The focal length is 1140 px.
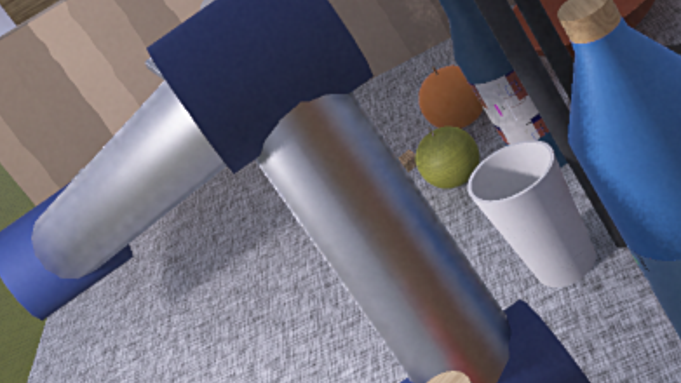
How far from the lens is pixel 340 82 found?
0.656 m

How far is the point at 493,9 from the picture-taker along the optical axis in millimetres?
846

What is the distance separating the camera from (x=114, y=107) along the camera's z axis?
57.73 inches

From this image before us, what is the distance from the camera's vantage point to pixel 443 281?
680mm

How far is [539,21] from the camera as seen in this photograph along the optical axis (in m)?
1.102

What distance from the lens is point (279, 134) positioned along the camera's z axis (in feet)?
2.151

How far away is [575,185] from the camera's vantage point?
1064 millimetres

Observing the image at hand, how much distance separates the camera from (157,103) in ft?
2.405

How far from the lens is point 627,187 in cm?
66.0
